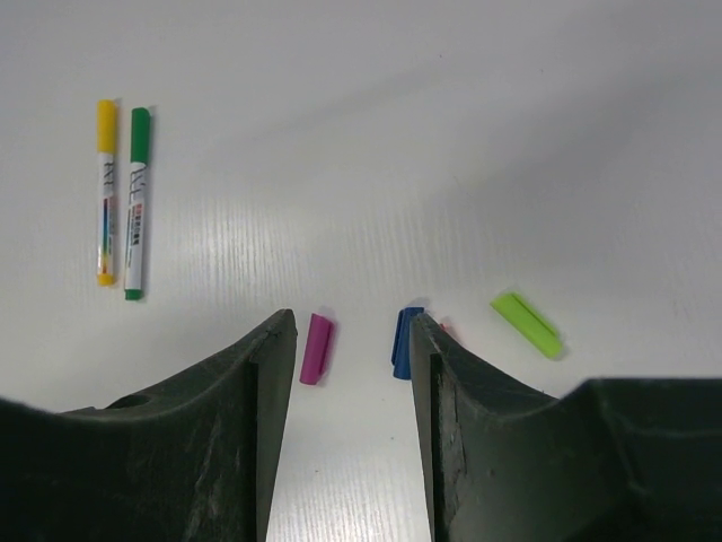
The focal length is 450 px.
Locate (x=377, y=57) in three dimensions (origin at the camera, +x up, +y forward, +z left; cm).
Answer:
(13.7, 28.7, -0.5)

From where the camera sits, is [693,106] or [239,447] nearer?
[239,447]

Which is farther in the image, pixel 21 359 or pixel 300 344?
pixel 21 359

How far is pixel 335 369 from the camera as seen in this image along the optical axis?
26.7 cm

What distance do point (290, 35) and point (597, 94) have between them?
0.203 m

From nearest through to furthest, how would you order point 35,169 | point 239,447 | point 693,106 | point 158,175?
point 239,447 → point 693,106 → point 158,175 → point 35,169

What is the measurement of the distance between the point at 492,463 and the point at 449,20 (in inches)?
11.12

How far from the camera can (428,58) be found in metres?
0.278

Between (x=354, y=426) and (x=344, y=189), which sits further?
(x=344, y=189)

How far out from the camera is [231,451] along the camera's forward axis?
84mm

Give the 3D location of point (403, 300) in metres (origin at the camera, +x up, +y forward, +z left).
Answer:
(-0.019, 0.262, -0.020)

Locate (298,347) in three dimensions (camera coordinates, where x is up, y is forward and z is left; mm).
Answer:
(-49, 272, 44)

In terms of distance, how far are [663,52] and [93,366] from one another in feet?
1.354

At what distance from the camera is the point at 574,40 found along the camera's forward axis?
0.255 m

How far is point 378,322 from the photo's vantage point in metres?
0.264

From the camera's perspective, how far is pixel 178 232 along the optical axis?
0.310m

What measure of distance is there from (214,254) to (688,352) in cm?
28.1

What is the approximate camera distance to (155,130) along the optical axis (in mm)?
327

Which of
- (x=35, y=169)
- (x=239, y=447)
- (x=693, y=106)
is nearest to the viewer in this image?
(x=239, y=447)

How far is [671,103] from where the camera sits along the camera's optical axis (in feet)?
0.778

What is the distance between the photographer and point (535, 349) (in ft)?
0.785

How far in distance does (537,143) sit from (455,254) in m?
0.079

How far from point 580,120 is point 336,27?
16.9 centimetres
